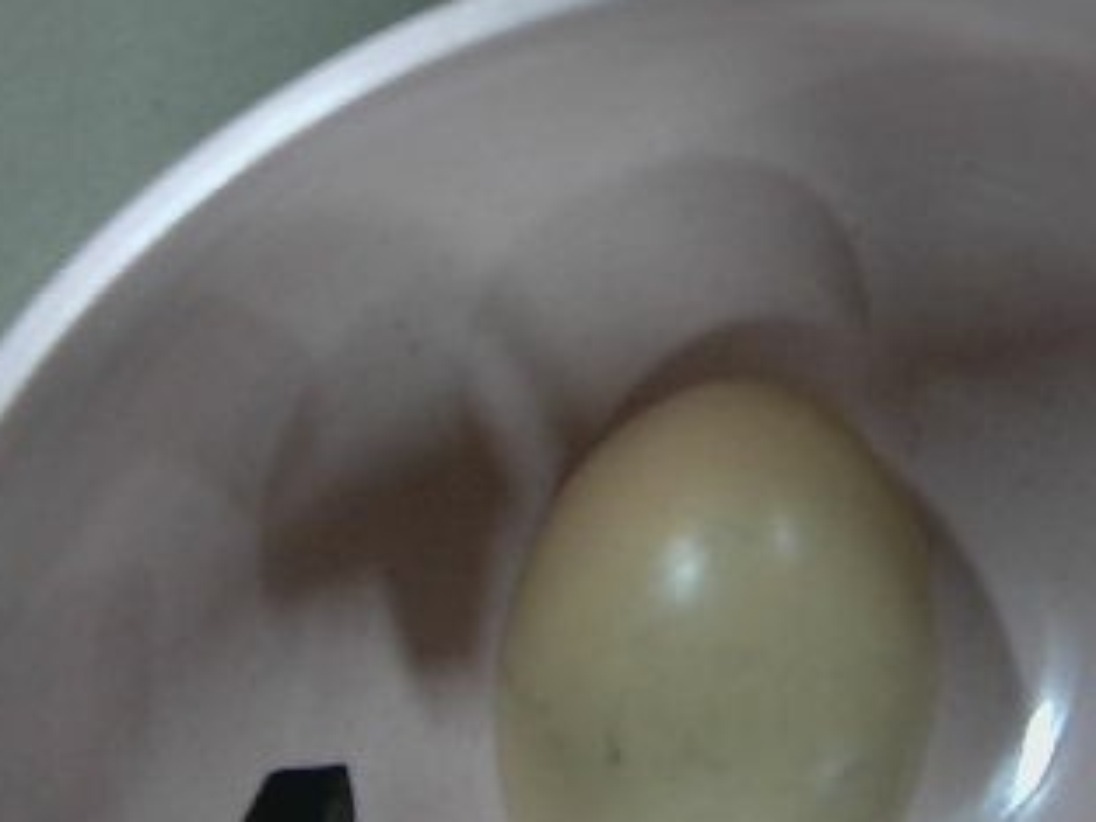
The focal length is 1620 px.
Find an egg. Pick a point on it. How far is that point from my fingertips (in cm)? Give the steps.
Where the fingertips would meet: pixel (838, 803), depth ≈ 16.0 cm
Egg: pixel (716, 690), depth ≈ 14.8 cm
Forward = object depth − fingertip depth = 14.8 − 16.0 = -1.2 cm
Right of the fingertips ≈ -1.2 cm
Down from the fingertips ≈ -1.5 cm
Total distance = √(forward² + right² + down²) = √((-1.2)² + (-1.2)² + (-1.5)²) = 2.3 cm
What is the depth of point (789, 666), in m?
0.149
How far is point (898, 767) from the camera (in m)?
0.155
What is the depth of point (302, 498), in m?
0.162
